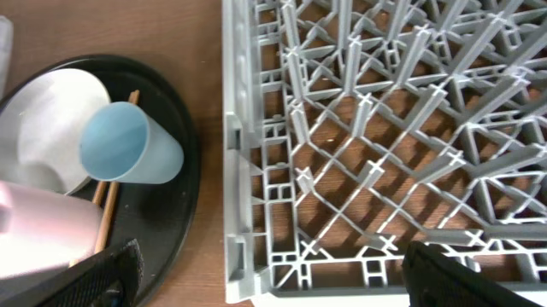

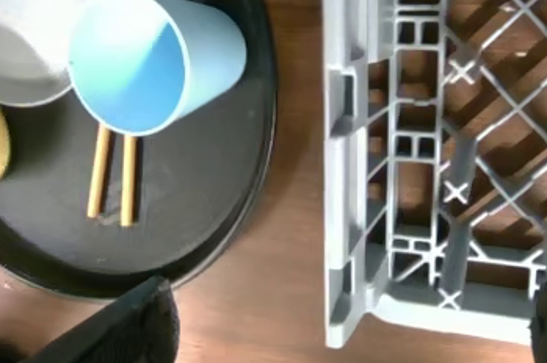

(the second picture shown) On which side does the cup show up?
left

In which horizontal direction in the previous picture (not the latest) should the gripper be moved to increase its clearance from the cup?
right

